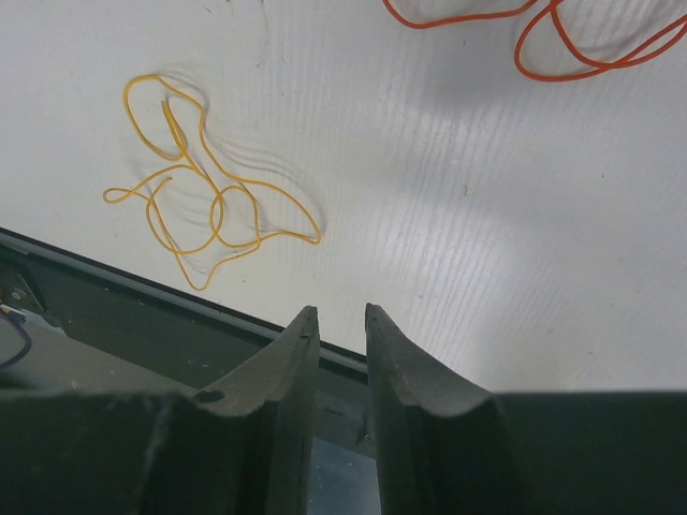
### Point (x=446, y=470) or point (x=668, y=217): which one is nearer the camera?
Going with point (x=446, y=470).

### nearer the camera? point (x=667, y=151) or point (x=662, y=280)
Point (x=667, y=151) is nearer.

### How far does the camera sit from point (x=574, y=170)? Report lengths in inches. Roughly is fine.
I'd say 7 inches.

### Given 4.4 inches, is point (x=369, y=216) nearer the camera than that?
Nope

### Tell me how far into the scene point (x=333, y=209) sits, measured from the camera. Report lengths in inches. Roughly is fine.
Maybe 10 inches.

